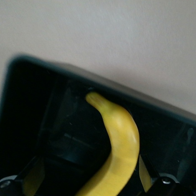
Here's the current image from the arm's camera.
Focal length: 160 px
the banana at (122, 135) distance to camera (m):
0.194
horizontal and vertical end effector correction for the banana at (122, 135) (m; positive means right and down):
(0.034, -0.014)
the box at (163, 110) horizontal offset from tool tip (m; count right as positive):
0.062
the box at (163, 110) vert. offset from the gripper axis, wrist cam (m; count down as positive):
-0.053
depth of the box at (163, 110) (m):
0.138
